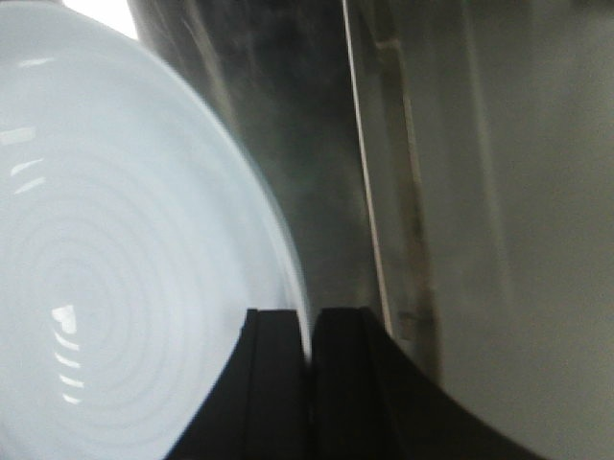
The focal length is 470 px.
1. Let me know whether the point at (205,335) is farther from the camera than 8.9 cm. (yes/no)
Yes.
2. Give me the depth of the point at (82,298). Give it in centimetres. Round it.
~17 cm.
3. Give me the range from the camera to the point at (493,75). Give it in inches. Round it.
~35 in.
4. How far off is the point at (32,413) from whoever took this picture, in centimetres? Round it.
~18 cm.
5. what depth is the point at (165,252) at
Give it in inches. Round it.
~6 in.
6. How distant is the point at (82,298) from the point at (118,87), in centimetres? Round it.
~7 cm.
